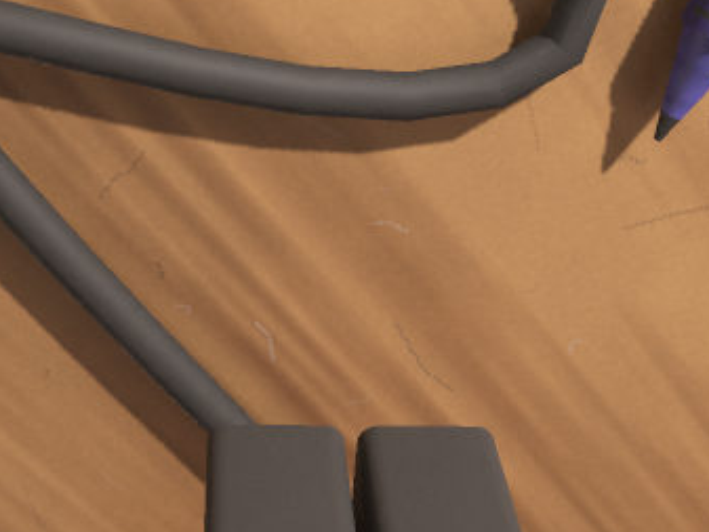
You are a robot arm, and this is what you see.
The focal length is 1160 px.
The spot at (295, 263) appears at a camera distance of 16 cm.
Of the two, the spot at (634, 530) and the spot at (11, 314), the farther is the spot at (634, 530).
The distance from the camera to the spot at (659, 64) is 15 cm.
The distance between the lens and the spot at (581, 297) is 17 cm.
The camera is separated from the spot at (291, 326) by 17 cm.
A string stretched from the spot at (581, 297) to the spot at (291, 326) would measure 4 cm.
